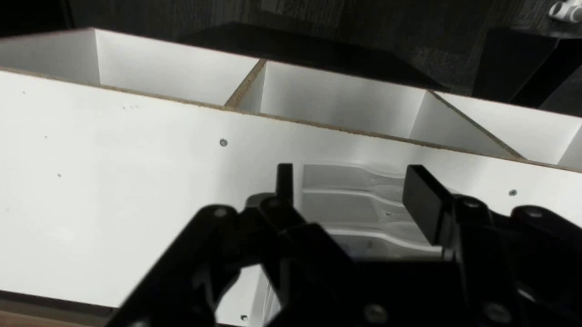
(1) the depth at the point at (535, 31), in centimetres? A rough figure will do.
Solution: 87 centimetres, roughly.
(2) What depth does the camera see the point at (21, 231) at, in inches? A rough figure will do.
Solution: 15 inches or so.
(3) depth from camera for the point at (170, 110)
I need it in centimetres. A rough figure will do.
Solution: I'd say 32 centimetres.
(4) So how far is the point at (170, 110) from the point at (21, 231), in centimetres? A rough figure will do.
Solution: Best guess: 25 centimetres.
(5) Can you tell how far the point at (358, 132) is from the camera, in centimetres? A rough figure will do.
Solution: It's roughly 32 centimetres from the lens.
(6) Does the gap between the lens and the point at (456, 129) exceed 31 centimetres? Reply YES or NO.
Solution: YES
